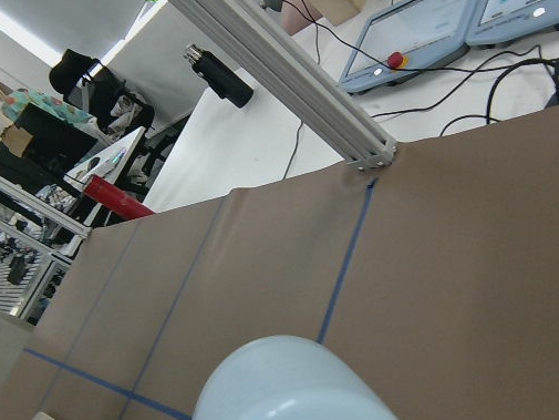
**Question:** What's the 3D distance the spot at pixel (390,225) to the spot at pixel (214,186)? A rough figure will do.
**Answer:** 81 cm.

**Question:** The spot at pixel (390,225) is how far from the camera? A rough figure will do.
**Answer:** 61 cm.

**Question:** Please report the distance between the lens and the spot at pixel (508,336). A rough figure will do.
**Answer:** 43 cm.

